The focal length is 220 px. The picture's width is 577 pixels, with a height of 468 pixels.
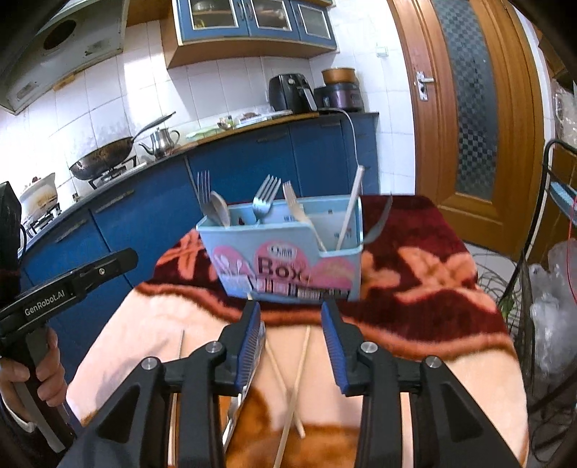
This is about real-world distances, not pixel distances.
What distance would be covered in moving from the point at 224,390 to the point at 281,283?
0.19 metres

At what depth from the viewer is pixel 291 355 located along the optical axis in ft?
0.67

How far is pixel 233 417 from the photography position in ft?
0.49

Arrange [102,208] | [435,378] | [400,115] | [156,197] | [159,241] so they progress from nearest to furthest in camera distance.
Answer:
[435,378] < [102,208] < [156,197] < [159,241] < [400,115]

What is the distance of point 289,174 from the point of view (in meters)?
0.95

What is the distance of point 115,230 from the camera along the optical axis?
1.847 feet

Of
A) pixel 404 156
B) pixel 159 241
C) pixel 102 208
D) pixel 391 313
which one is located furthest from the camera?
pixel 404 156

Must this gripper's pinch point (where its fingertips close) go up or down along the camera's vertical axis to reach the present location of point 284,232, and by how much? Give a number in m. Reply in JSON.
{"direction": "up", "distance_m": 0.054}

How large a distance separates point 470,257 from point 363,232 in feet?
0.62

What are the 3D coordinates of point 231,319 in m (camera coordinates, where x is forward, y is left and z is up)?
(0.258, 0.071, -0.085)

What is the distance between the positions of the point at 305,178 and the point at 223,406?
1005 millimetres

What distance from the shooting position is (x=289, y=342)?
21.8 cm

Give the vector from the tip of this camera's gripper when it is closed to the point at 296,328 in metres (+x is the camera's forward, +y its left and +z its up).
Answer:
(0.101, -0.007, -0.049)

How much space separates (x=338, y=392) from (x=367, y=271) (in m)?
0.17

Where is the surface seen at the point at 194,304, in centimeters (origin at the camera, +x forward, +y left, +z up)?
(28.9, 13.5, -7.8)

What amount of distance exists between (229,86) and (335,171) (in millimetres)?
846

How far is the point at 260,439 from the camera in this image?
134 mm

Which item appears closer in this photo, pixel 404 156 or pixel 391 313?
pixel 391 313

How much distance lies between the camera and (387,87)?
1025 millimetres

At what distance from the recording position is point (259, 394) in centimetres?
17.4

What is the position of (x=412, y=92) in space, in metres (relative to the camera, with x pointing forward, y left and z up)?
(0.895, -0.716, 0.919)

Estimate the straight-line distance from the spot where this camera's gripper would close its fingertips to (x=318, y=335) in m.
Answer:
0.11

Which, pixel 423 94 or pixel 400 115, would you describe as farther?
pixel 400 115

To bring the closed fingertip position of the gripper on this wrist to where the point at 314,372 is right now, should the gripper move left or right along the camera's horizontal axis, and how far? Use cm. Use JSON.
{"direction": "right", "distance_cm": 2.3}

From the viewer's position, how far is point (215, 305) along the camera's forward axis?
0.28 metres

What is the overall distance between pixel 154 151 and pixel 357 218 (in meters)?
1.09

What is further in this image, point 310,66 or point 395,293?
point 310,66
